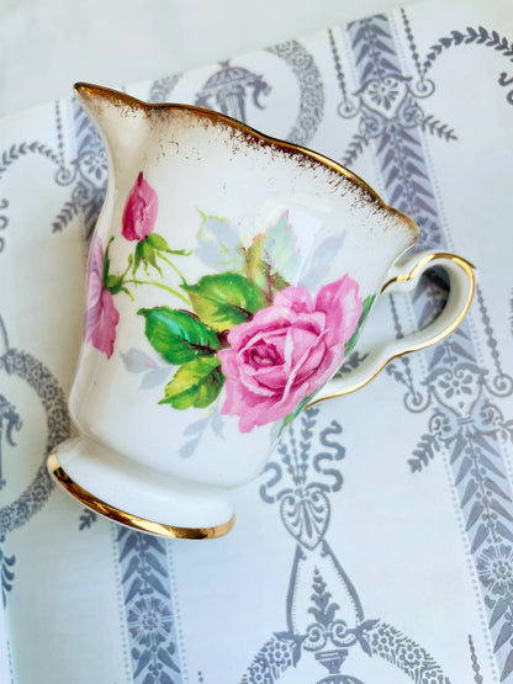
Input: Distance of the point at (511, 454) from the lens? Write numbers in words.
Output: twenty-six centimetres
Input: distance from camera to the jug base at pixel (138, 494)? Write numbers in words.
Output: twenty-four centimetres
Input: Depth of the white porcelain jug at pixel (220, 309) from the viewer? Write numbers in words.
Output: twenty-two centimetres
